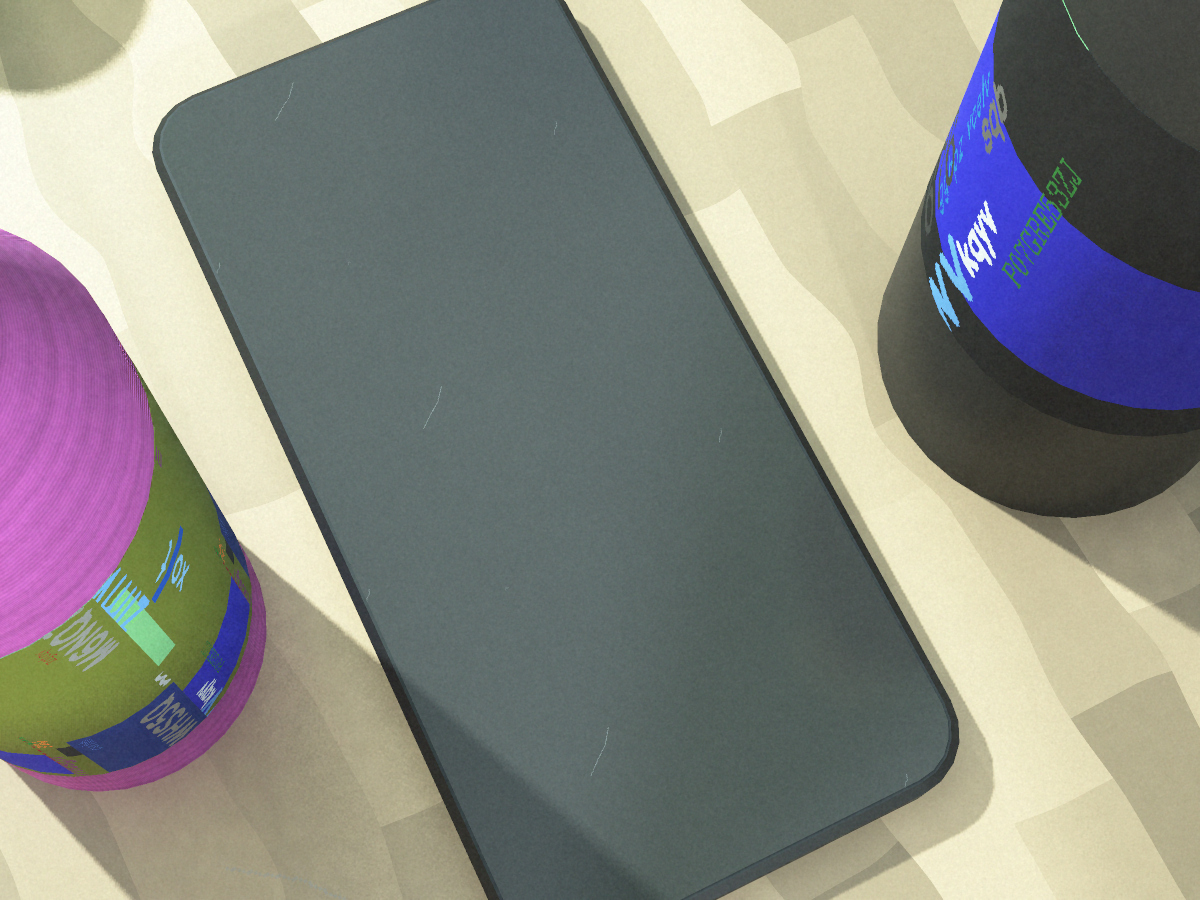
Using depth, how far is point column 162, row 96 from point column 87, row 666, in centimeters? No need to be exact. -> Approximately 14cm
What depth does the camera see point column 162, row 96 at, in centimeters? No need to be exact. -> Approximately 32cm
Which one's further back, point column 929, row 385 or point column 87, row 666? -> Point column 929, row 385
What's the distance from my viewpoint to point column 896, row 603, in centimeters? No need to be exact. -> Approximately 29cm
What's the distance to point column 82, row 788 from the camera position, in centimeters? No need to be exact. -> Approximately 28cm
